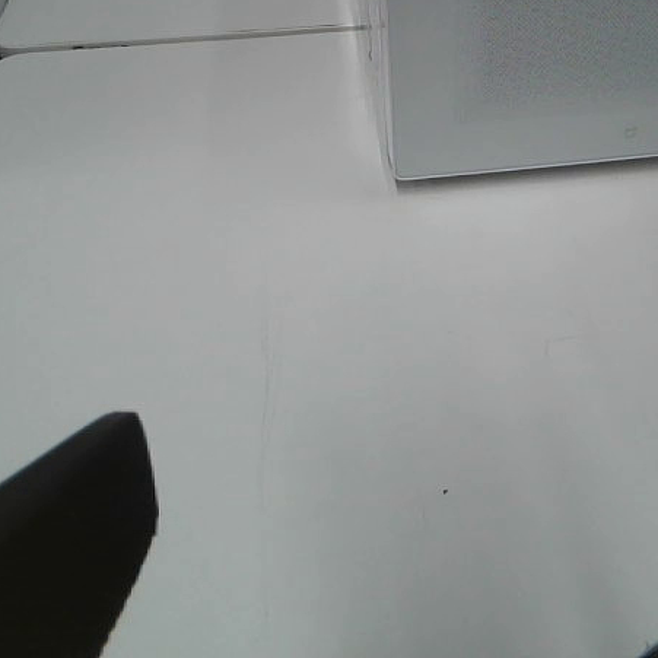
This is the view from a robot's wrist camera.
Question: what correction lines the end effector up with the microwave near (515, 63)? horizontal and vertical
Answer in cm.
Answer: Right 5.8 cm, then up 3.5 cm

